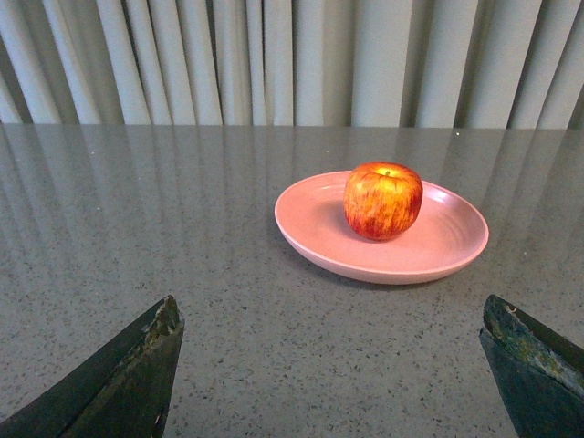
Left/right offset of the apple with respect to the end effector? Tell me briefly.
Maybe 6.7 cm right.

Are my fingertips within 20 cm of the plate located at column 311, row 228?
no

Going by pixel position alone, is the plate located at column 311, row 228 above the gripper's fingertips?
Yes.

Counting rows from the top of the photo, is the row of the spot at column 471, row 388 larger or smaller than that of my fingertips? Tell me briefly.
The row number is larger for the spot at column 471, row 388.

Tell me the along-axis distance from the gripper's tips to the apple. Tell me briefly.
19.3 cm from the fingertips.

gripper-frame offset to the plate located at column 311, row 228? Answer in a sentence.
The gripper should go 1.1 cm right, 11.2 cm down and 22.8 cm forward.

